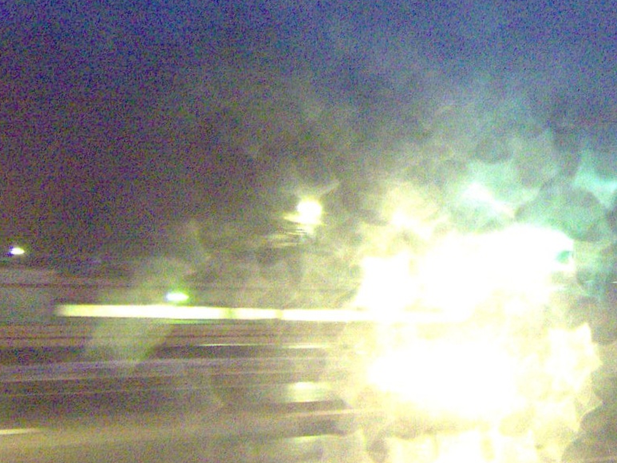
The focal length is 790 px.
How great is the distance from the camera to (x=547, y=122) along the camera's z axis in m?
30.4

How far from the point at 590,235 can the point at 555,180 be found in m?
2.95

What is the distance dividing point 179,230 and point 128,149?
14.6ft

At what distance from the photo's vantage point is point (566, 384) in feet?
24.3

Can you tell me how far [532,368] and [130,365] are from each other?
7067 mm

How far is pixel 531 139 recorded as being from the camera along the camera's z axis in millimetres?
30676

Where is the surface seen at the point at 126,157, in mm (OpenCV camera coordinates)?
(-7759, -3105, 38213)

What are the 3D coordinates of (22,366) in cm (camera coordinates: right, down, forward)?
(-397, 189, 1246)

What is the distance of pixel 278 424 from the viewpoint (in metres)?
8.34

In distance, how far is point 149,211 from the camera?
1576 inches

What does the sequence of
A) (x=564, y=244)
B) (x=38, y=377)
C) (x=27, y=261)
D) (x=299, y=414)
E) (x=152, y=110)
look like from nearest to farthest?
(x=299, y=414), (x=38, y=377), (x=564, y=244), (x=152, y=110), (x=27, y=261)

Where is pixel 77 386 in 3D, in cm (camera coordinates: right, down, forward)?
(-289, 196, 1109)

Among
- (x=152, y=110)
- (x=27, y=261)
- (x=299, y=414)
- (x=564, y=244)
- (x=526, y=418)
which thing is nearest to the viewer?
(x=526, y=418)

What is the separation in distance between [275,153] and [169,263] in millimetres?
21793

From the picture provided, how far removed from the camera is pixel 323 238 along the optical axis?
3009 centimetres

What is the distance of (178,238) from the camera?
1612 inches

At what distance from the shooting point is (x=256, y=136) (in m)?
28.7

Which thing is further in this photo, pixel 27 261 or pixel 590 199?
pixel 27 261

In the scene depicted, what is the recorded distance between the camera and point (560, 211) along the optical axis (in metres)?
31.7

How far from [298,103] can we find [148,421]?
813 inches

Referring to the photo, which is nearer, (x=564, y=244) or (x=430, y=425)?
(x=430, y=425)

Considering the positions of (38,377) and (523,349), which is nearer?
(523,349)

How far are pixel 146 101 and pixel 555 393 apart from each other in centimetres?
3392
